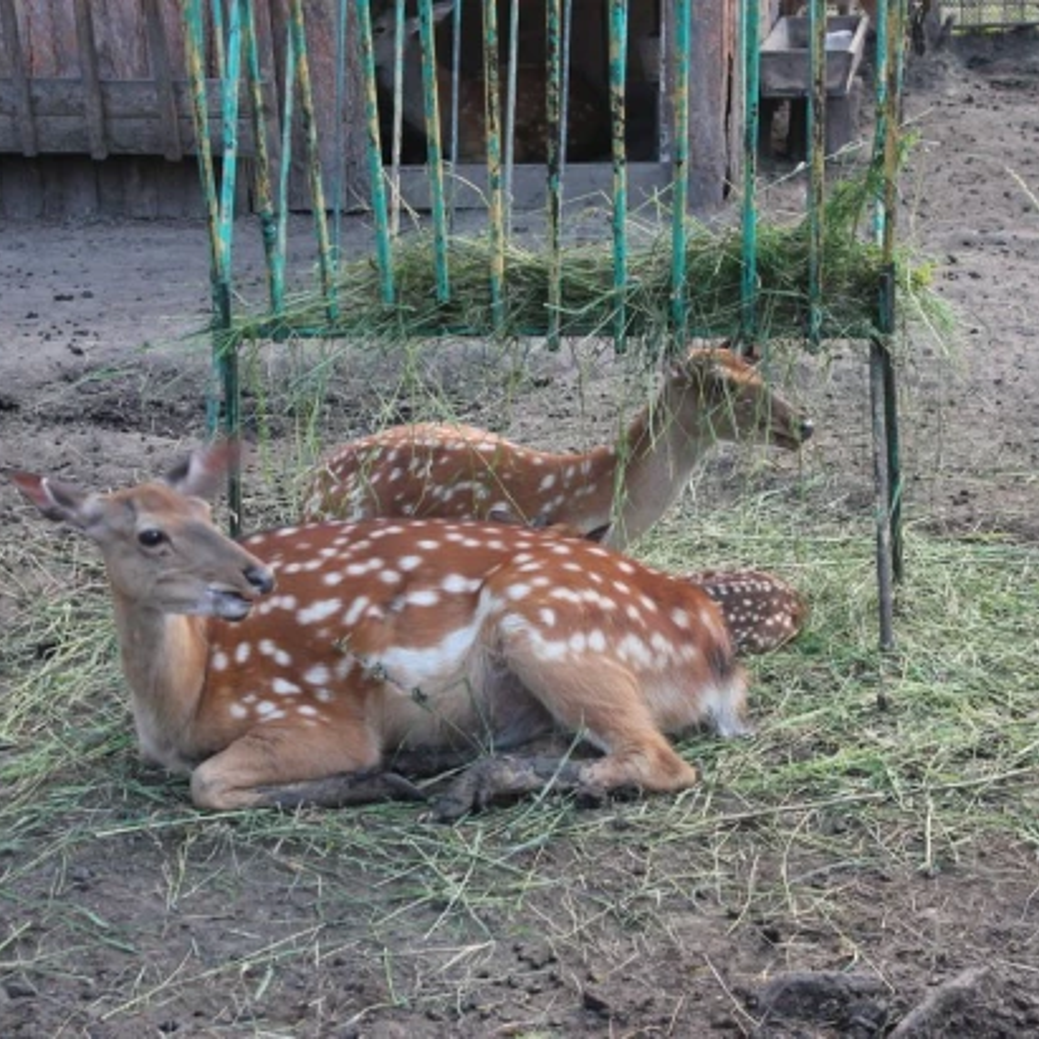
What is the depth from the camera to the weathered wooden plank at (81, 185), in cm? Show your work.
Edges: (83, 158), (82, 220)
Real size across the line of sight ~ 35.6 cm
Size in pixels = sqrt((83 - 82)**2 + (220 - 158)**2) = 62 px
Focal length ~ 2090 px
Depth = focal length * real size / size in pixels = 2090 * 35.6 / 62 = 1200.1 cm
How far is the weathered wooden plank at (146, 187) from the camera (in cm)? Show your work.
Edges: (142, 157), (144, 218)
Real size across the line of sight ~ 34.7 cm
Size in pixels = sqrt((144 - 142)**2 + (218 - 157)**2) = 61 px
Depth = focal length * real size / size in pixels = 2090 * 34.7 / 61 = 1188.9 cm
